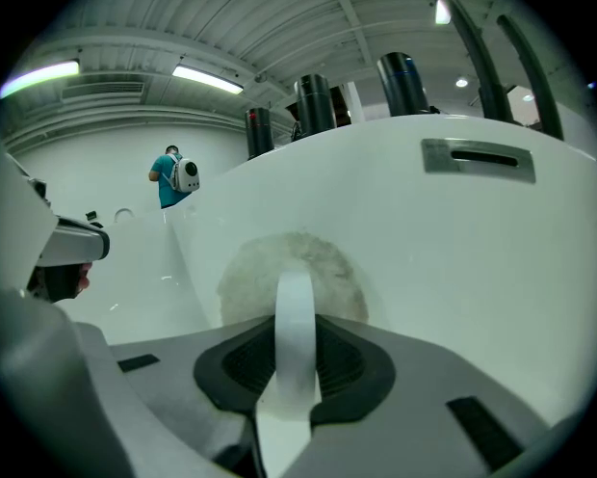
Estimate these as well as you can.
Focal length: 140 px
Input: From where the camera is, is pixel column 223, row 151 the more distant one compared to pixel column 185, row 173? (Y/N)
Output: Y.
Input: In this image, which is closer: pixel column 206, row 161 or pixel column 185, row 172?
Output: pixel column 185, row 172
Input: Find the depth of pixel column 175, row 175. Answer in feet. Number only.
Output: 4.2
Input: From the camera, how far is pixel column 339, row 108? Answer in feet. Number only.
Output: 8.1
Input: I'd like to know the distance between pixel column 223, row 151 and pixel column 241, row 138. Answer in feet. Number only.
Output: 2.2
Input: Distance, pixel column 175, row 175 to pixel column 206, row 161? Answer in feet. Number only.
Output: 5.2
Input: What's the distance between pixel column 339, row 108 and pixel column 185, row 173? Answer in feet. Number only.
Output: 10.5
